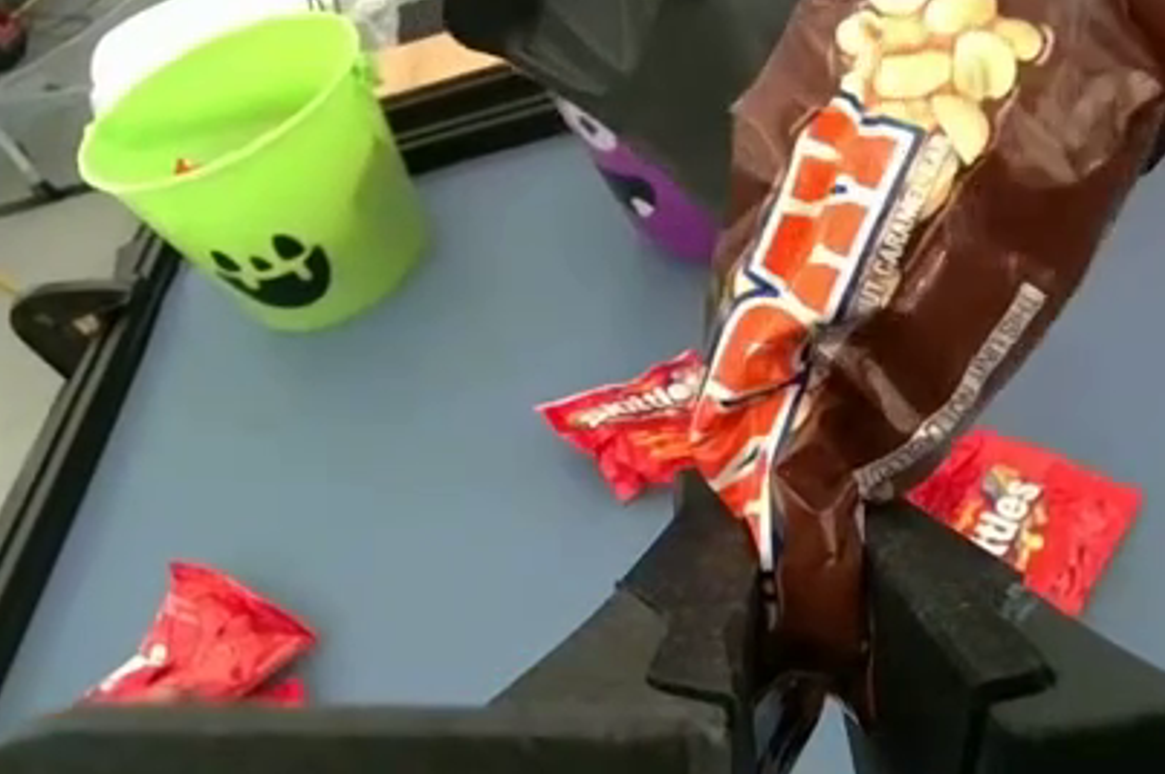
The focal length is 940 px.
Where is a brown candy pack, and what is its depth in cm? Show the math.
Pixel: (949, 111)
Opposite edges: (734, 146), (1049, 316)
Size in the image = sqrt((1049 - 734)**2 + (316 - 146)**2) = 358 px
Real size ~ 3.4 cm
Distance from the camera = focal length * real size / size in the image = 940 * 3.4 / 358 = 8.9 cm
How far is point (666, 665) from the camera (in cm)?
6.3
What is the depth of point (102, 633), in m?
0.401
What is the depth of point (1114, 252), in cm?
40.5
